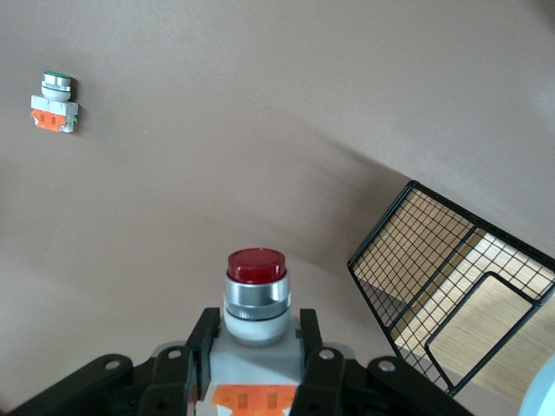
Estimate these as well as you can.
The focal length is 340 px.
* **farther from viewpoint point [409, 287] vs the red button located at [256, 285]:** Point [409, 287].
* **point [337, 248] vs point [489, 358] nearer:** Point [489, 358].
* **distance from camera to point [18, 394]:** 0.545 m.
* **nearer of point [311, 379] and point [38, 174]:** Point [311, 379].
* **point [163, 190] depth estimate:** 0.450 m.
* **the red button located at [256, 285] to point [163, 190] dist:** 0.356 m.
